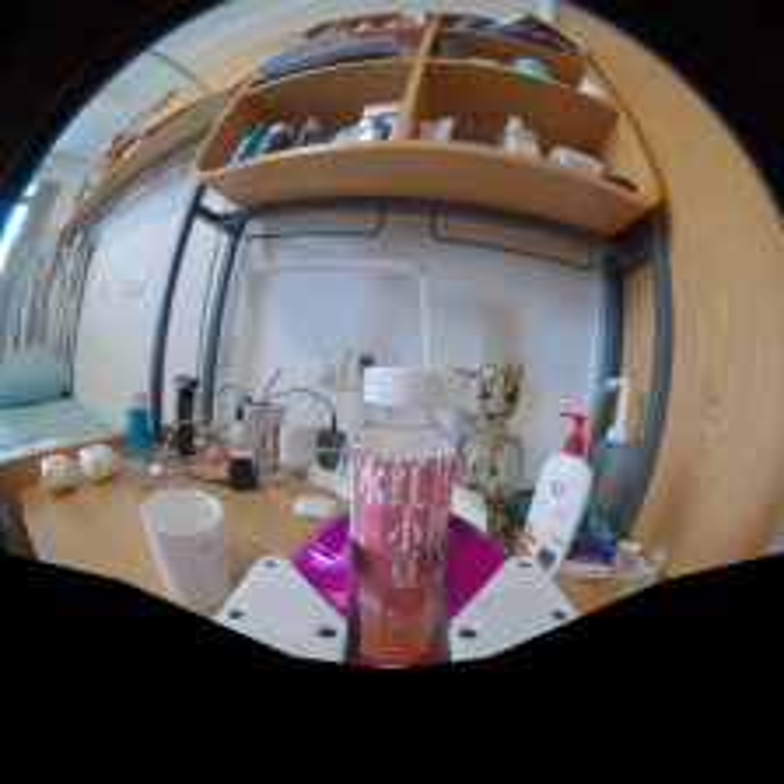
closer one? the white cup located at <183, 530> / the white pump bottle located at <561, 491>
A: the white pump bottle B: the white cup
B
